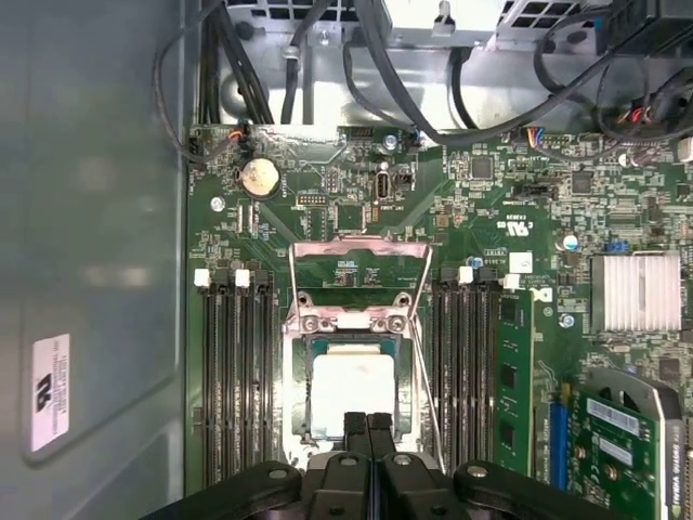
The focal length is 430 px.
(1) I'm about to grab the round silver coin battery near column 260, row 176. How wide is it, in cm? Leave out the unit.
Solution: 2.1
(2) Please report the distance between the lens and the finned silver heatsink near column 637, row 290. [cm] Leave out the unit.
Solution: 23.4
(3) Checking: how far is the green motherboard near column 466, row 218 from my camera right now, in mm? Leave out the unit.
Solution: 240
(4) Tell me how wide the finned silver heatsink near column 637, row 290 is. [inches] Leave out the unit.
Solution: 1.9
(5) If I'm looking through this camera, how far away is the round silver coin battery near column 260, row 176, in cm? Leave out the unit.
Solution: 23.0
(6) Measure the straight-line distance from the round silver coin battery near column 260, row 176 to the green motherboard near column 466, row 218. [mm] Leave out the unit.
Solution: 115
